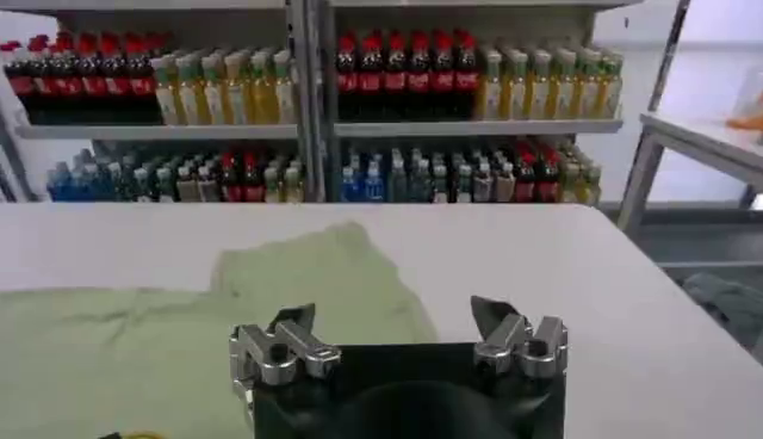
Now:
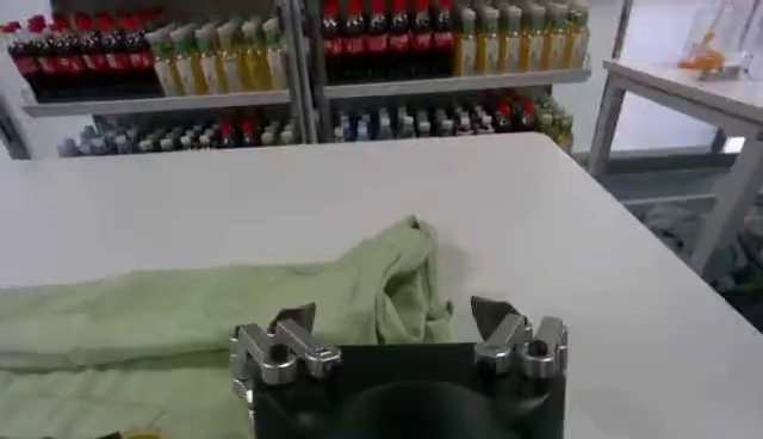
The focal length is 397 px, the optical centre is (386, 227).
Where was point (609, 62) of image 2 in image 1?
[647, 116]
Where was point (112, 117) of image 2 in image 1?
[109, 142]
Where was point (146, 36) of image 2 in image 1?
[150, 61]
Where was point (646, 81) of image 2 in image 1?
[693, 140]
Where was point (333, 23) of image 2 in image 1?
[348, 58]
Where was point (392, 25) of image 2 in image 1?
[412, 63]
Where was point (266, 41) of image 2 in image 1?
[276, 73]
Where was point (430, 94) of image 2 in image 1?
[449, 137]
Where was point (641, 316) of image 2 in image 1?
out of view
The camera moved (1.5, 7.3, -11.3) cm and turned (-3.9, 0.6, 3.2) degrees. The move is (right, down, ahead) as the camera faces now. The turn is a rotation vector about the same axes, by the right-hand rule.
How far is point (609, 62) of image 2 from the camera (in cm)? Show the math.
In image 1: (647, 116)
Lens distortion: small
With the camera's turn undone = (647, 116) rotated by (3.9, -0.6, -3.2) degrees = (640, 72)
Shift in x = 640 - 609 = 31 px
Pixels from centre = 640 - 386 = 254 px
Depth = (focal length * move right - pixels from centre * move ahead) / shift = (397 * 1.5 - 254 * (-11.3)) / 31 = (595.5 - (-2870.2)) / 31 = 3465.7 / 31 = 111.8 cm
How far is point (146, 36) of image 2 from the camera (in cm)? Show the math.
In image 1: (150, 61)
Lens distortion: small
With the camera's turn undone = (150, 61) rotated by (3.9, -0.6, -3.2) degrees = (127, 41)
Shift in x = 127 - 146 = -19 px
Pixels from centre = 127 - 386 = -259 px
Depth = (focal length * move right - pixels from centre * move ahead) / shift = (397 * 1.5 - (-259) * (-11.3)) / (-19) = (595.5 - 2926.7) / (-19) = -2331.2 / (-19) = 122.7 cm
